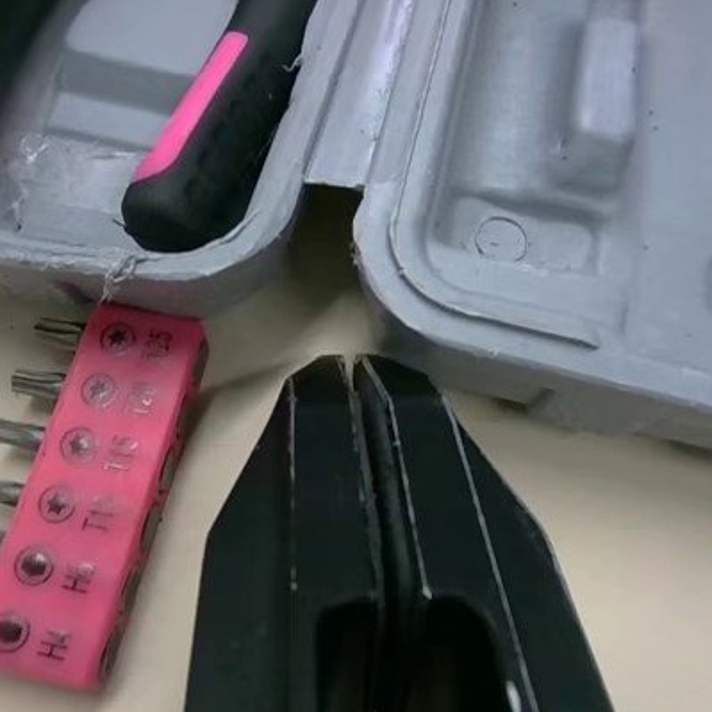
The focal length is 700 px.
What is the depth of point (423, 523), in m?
0.061
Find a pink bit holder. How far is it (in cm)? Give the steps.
Position in the image: (88, 495)
Endpoints: (28, 679), (148, 313)
Span in pixels = sqrt((148 - 28)**2 + (679 - 313)**2) = 385 px
Actual span ~ 4.9 cm
Depth = focal length * actual span / span in pixels = 700 * 4.9 / 385 = 8.9 cm
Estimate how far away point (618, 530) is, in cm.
9.8
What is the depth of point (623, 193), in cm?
10.5
